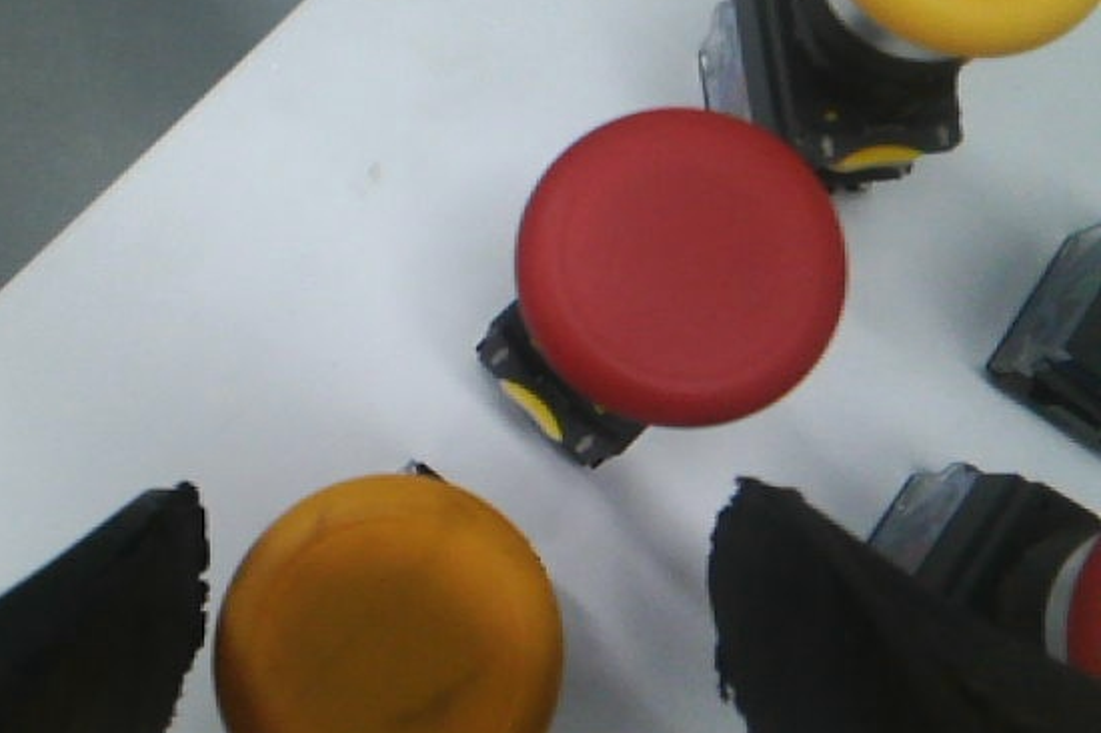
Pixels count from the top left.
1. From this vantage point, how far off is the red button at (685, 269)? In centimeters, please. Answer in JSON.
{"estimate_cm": 11.3}
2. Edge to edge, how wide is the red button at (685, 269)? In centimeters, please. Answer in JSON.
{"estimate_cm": 3.7}
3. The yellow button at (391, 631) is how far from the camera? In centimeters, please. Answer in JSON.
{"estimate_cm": 10.6}
